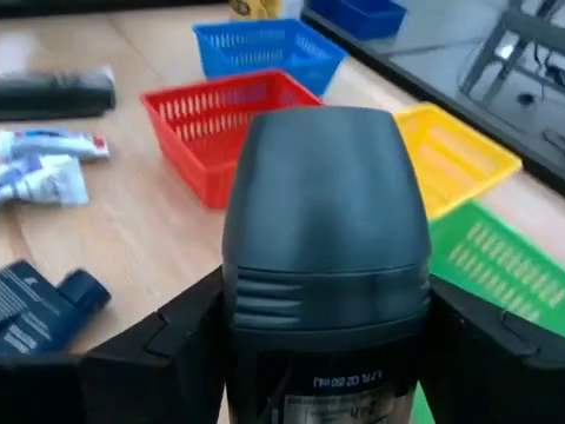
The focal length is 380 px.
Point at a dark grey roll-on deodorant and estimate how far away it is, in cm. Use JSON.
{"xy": [325, 224], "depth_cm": 7.1}
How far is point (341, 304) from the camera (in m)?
0.069
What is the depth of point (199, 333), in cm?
6.9
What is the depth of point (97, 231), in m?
0.300
